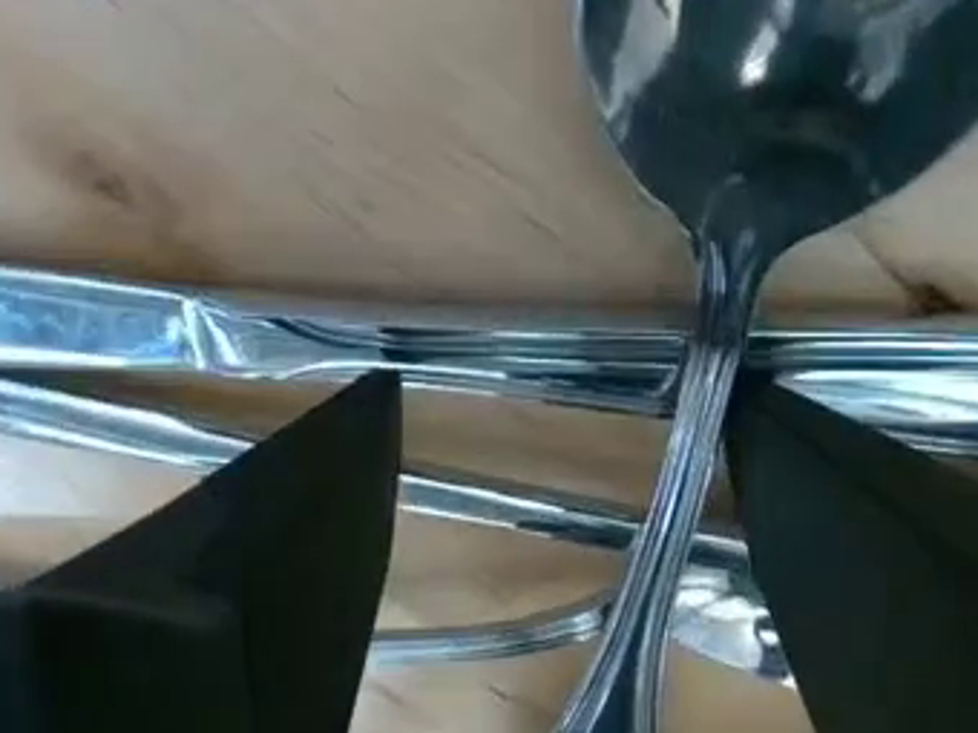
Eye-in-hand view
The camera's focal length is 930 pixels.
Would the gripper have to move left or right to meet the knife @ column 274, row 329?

Left for the knife @ column 274, row 329.

